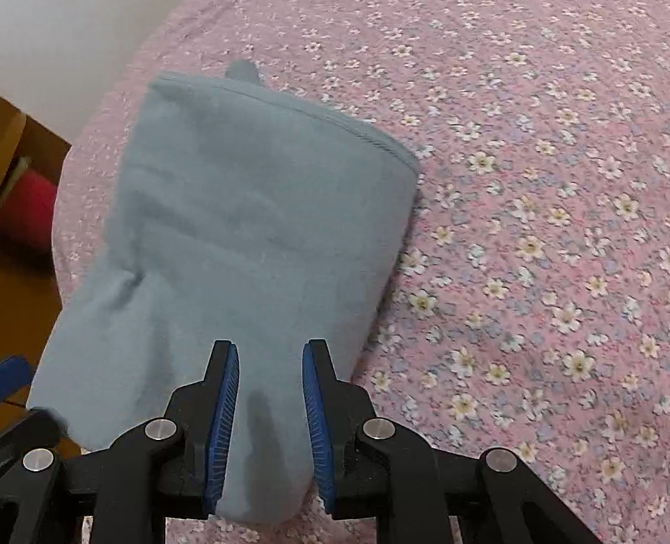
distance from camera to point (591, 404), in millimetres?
Looks like 134 mm.

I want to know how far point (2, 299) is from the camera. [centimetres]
It's about 79.8 cm away.

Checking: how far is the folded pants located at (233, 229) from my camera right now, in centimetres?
About 18.8 cm from the camera.

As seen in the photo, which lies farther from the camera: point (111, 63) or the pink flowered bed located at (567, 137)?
I think point (111, 63).

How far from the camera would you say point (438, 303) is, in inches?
That's 7.1 in.

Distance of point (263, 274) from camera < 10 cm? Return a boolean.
false

